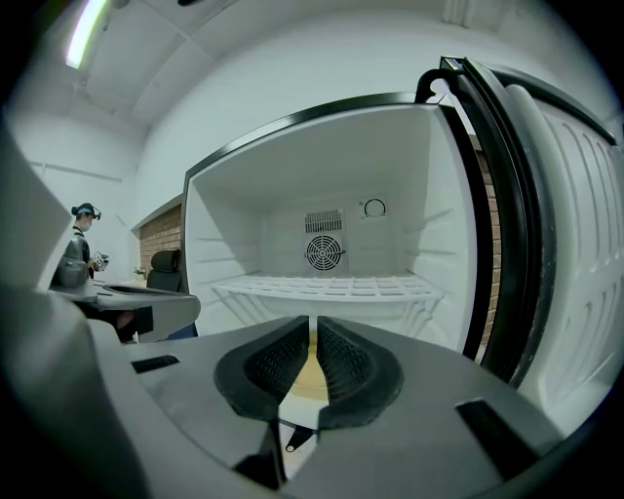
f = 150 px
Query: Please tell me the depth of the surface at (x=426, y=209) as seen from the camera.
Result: 16.1 centimetres
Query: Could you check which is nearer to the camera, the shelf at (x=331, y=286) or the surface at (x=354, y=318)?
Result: the shelf at (x=331, y=286)
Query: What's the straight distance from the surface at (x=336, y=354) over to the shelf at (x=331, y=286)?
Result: 14.0 centimetres
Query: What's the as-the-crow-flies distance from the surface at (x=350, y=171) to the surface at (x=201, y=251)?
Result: 30.5 centimetres
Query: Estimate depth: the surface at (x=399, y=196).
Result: 27.2 centimetres
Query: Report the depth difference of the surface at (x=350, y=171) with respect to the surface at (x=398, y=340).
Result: 16.6 centimetres
